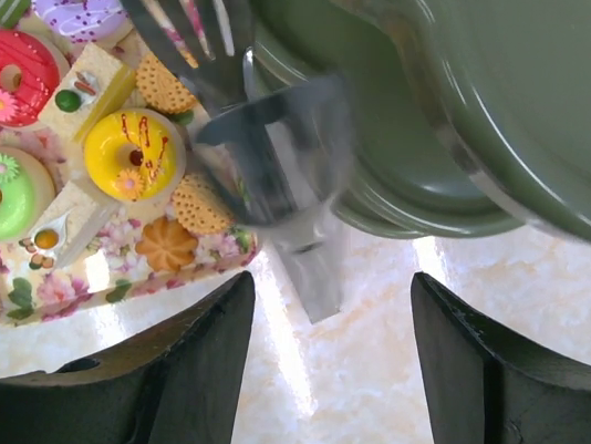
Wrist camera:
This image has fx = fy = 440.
Question: Seen in this image, does the tray at (109, 275) lie right or left of the gripper?
[a] left
[b] right
Answer: a

Question: Looking across the image horizontally, which side of the doughnut at (20, 183) are the gripper fingers on?
[a] right
[b] left
Answer: a

Question: On the screen, to get to the tray at (109, 275), which vertical direction does the doughnut at (20, 183) need to take?
[a] down
[b] up
Answer: a

